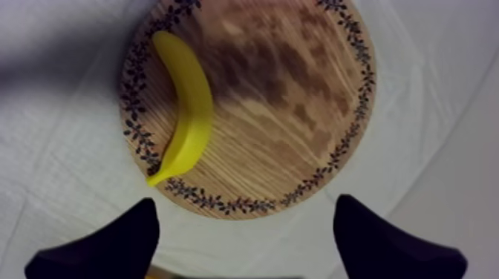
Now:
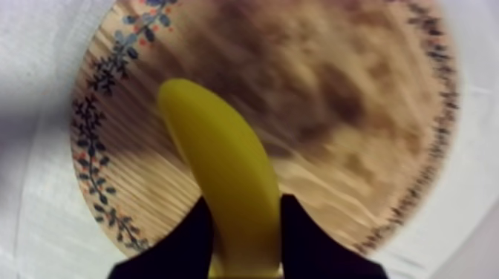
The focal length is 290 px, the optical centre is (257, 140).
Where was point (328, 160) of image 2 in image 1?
[284, 107]
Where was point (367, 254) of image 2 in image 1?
[311, 190]
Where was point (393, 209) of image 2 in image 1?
[330, 154]
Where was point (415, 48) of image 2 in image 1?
[343, 40]
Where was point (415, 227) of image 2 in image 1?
[350, 179]
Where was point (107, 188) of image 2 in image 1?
[139, 108]
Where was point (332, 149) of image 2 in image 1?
[286, 99]
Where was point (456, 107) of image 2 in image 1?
[373, 83]
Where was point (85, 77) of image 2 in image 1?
[144, 29]
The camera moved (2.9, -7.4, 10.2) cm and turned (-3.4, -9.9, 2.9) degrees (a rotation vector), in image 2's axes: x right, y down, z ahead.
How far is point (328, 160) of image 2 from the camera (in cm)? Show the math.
Match in image 1: (284, 107)
Lens distortion: small
With the camera's turn undone = (284, 107) rotated by (3.4, 9.9, -2.9) degrees = (334, 85)
Shift in y = 85 - 160 = -75 px
Pixels from centre = 85 - 140 = -55 px
Depth = (focal length * move down - pixels from centre * move ahead) / shift = (290 * (-7.4) - (-55) * 10.2) / (-75) = (-2146 - (-561)) / (-75) = -1585 / (-75) = 21.1 cm
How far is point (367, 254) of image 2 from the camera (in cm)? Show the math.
Match in image 1: (311, 190)
Lens distortion: too large to triangulate
Depth: about 26.2 cm
